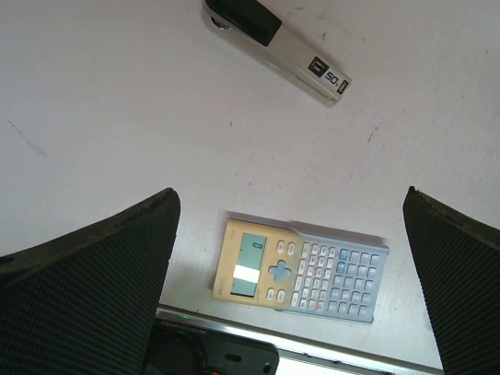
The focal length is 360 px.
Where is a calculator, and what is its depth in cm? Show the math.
Pixel: (277, 268)
Opposite edges: (220, 258), (378, 284)
Apparent span = sqrt((378 - 220)^2 + (284 - 258)^2) = 160 px
Actual span: about 15.6 cm
Distance from the camera = focal length * actual span / apparent span = 360 * 15.6 / 160 = 35.1 cm
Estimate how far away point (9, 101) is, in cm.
31.8
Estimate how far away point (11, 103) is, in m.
0.319
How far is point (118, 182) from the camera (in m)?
0.334
